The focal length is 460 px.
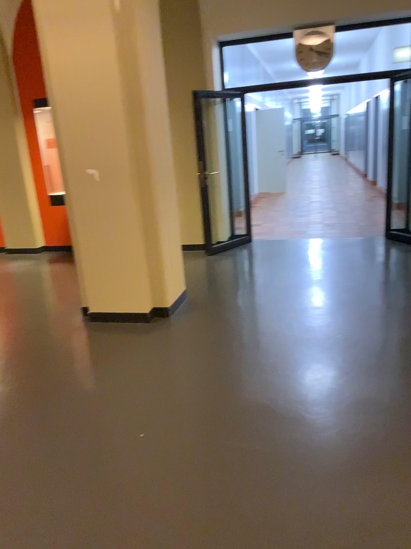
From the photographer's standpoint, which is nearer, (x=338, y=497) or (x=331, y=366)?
(x=338, y=497)

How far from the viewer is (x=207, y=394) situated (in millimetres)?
2666

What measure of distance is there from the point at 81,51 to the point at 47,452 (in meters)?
2.70

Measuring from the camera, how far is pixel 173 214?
156 inches

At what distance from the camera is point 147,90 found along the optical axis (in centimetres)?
356

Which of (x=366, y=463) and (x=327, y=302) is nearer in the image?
(x=366, y=463)

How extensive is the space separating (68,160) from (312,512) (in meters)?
2.98

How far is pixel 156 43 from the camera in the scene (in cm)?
362

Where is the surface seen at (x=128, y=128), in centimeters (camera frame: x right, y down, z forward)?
(-58, -107, 348)

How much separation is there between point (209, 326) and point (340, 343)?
1.03 metres

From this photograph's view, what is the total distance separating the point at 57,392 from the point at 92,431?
527mm

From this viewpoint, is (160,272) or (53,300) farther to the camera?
(53,300)

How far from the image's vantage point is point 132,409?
257 cm

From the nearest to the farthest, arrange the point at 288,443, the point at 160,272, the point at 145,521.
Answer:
1. the point at 145,521
2. the point at 288,443
3. the point at 160,272

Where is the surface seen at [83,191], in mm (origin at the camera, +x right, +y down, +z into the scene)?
(-965, -617, 3633)

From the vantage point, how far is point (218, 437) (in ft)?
7.46

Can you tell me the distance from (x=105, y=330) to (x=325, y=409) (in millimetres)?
1963

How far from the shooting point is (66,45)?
3326 millimetres

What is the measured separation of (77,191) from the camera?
366 centimetres

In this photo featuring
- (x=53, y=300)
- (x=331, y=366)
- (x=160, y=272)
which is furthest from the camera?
(x=53, y=300)

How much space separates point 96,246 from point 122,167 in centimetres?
69

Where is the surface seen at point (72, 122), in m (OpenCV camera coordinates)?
(-1.01, -1.12, 3.49)

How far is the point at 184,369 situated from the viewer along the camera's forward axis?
9.84ft
